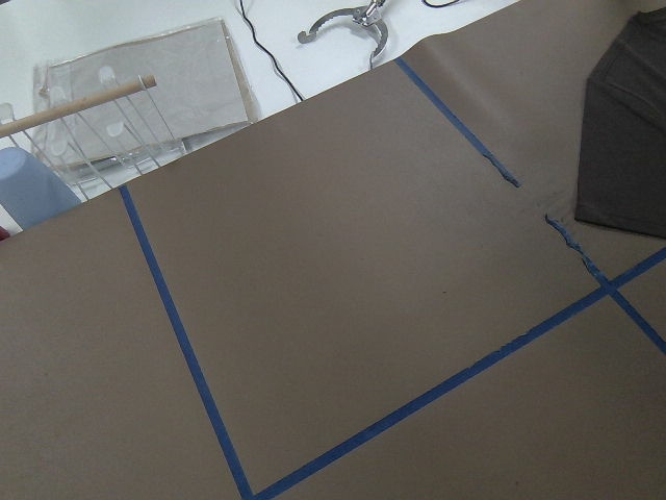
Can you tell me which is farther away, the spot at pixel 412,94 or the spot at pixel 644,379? the spot at pixel 412,94
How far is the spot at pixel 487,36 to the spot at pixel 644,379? about 48.1 cm
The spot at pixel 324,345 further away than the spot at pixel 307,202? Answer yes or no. no
